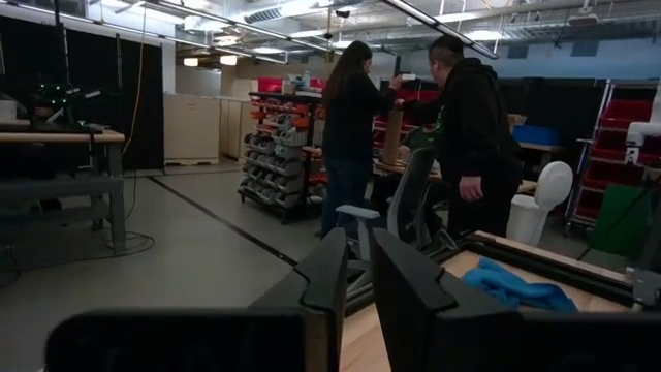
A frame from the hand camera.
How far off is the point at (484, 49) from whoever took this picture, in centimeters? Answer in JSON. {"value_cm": 528.7}
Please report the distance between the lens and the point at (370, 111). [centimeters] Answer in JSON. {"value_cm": 202.3}
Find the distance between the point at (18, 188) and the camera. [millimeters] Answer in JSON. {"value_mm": 1904}
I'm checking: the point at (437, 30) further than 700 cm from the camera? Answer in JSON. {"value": false}
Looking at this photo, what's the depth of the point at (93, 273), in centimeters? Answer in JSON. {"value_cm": 215.6}
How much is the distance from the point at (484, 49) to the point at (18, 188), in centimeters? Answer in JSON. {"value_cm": 586.2}
